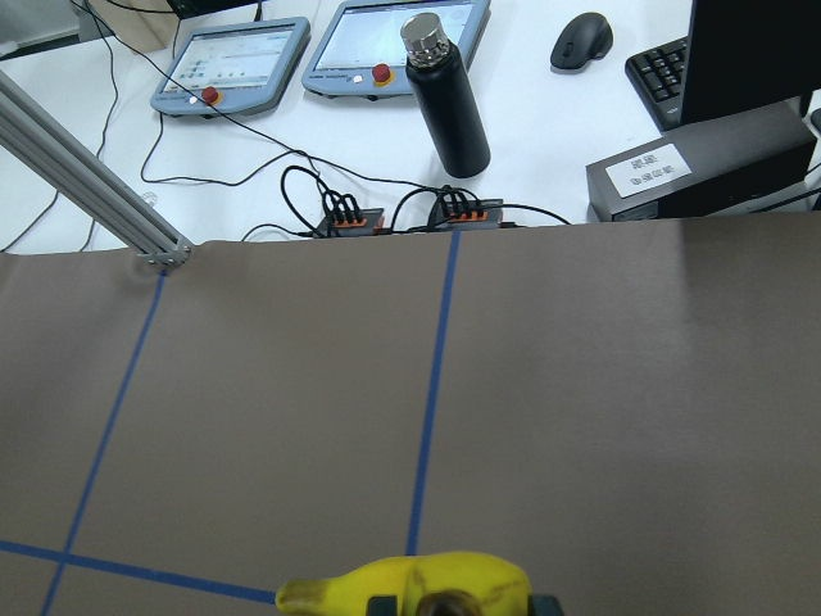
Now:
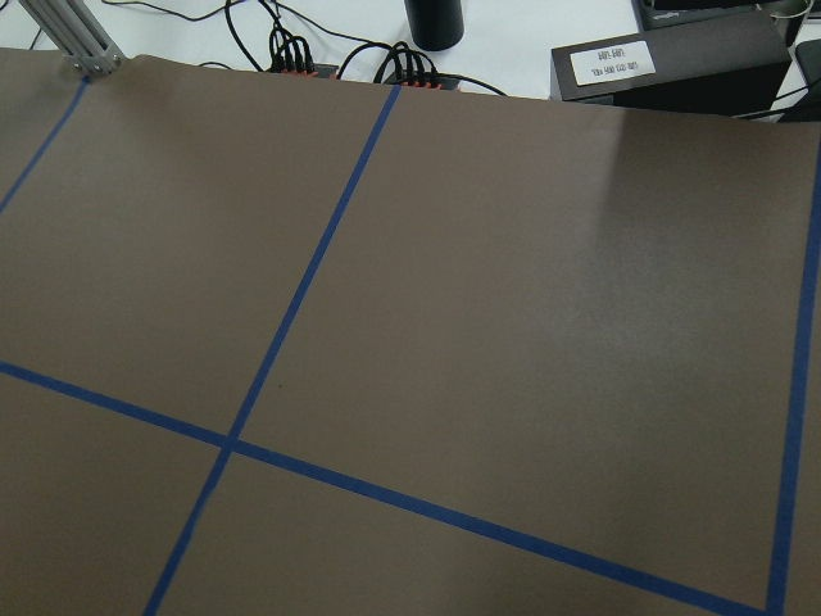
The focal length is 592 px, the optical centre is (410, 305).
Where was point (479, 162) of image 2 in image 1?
[555, 294]
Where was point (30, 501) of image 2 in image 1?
out of view
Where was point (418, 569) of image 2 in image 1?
out of view
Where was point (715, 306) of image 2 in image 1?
out of view
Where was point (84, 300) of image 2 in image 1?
[214, 493]
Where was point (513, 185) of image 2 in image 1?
[595, 312]
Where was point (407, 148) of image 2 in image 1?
[483, 291]
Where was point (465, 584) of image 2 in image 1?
out of view
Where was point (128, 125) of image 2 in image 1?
[214, 310]
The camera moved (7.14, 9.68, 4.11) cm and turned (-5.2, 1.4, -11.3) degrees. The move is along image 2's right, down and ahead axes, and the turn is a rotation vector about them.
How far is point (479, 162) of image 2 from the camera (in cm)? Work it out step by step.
In image 1: (555, 294)
Lens distortion: small
Corrected for the turn = (555, 294) rotated by (5.2, -1.4, 11.3) degrees = (545, 268)
Shift in y = 268 - 162 = 106 px
Pixels from centre = 268 - 305 = -37 px
Depth = (focal length * move down - pixels from centre * move ahead) / shift = (592 * 9.68 - (-37) * 4.11) / 106 = (5730.56 - (-152.07)) / 106 = 5882.63 / 106 = 55.5 cm
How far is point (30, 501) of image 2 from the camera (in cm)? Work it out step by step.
In image 1: out of view, so can't triangulate
Depth by eye: about 48.5 cm
